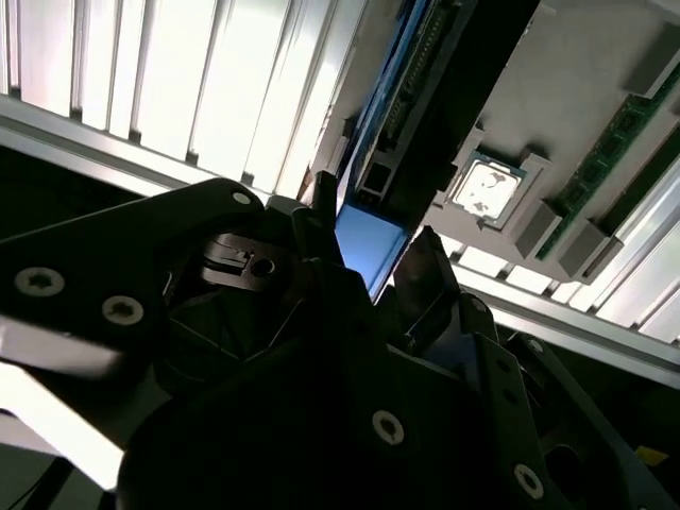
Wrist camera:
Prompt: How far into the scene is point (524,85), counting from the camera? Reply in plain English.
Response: Relative to the camera, point (524,85) sits at a depth of 24.0 cm.

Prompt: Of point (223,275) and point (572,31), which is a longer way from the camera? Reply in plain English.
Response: Between point (572,31) and point (223,275), the one that lies farther from the camera is point (572,31).

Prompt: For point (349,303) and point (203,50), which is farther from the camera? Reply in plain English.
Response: Checking point (349,303) against point (203,50), the farther from the camera turns out to be point (203,50).

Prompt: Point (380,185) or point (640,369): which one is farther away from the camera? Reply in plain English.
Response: As for point (380,185) and point (640,369), the farther away is point (640,369).

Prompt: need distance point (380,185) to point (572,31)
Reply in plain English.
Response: The vector from point (380,185) to point (572,31) has a length of 18.6 cm.

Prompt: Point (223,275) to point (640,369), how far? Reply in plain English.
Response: The distance of point (223,275) from point (640,369) is about 38.6 cm.

